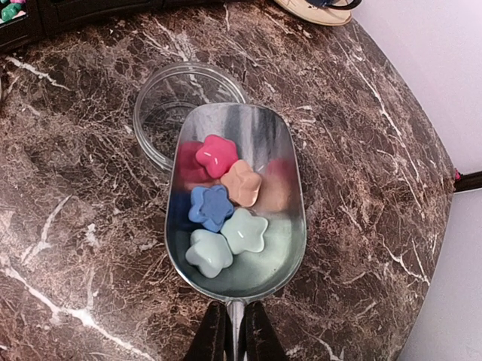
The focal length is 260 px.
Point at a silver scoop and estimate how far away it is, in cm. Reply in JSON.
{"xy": [258, 131], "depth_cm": 13.1}
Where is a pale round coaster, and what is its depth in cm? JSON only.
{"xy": [317, 15], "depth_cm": 31.9}
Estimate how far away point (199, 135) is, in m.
0.129
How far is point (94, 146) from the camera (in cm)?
19.5
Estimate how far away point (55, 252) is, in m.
0.167
